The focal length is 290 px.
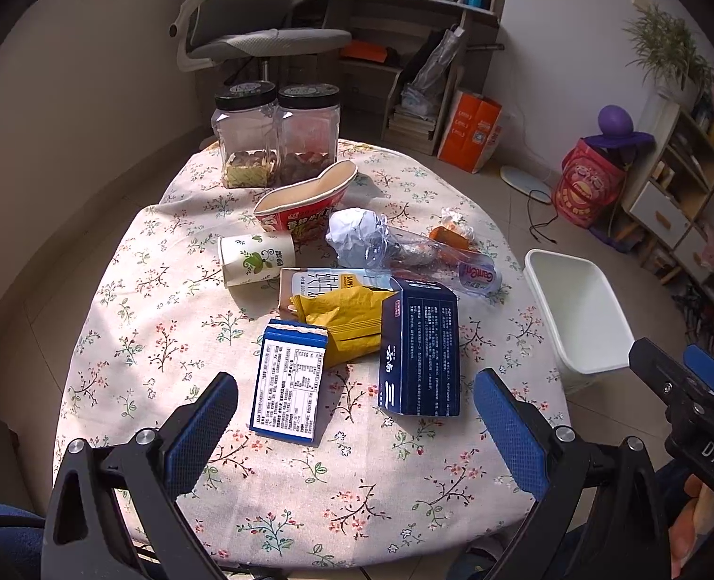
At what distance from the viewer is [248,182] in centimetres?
42.4

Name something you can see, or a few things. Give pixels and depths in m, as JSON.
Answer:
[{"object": "milk carton", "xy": [315, 281], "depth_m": 0.302}, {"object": "table", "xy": [315, 510], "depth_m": 0.190}, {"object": "small blue-and-white carton", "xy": [289, 380], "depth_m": 0.234}]

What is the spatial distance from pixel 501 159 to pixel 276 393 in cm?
146.6

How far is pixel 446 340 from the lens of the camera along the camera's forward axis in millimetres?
239

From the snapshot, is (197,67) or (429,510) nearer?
(429,510)

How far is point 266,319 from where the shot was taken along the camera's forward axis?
0.984 feet

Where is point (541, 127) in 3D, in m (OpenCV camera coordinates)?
(0.874, -0.773, 1.010)

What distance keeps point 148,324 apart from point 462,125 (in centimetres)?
119.7

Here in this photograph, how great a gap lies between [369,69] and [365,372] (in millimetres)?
1427

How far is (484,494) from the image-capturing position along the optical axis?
0.671ft

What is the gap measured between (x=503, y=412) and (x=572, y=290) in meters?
0.543

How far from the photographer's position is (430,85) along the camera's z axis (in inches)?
35.26

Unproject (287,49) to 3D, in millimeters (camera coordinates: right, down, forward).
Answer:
(-199, -693, 603)

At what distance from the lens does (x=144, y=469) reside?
0.049 meters

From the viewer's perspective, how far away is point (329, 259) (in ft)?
1.178

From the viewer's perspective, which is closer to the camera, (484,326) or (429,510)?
(429,510)

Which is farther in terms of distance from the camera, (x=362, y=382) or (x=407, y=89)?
(x=407, y=89)

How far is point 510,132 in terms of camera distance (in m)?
1.111
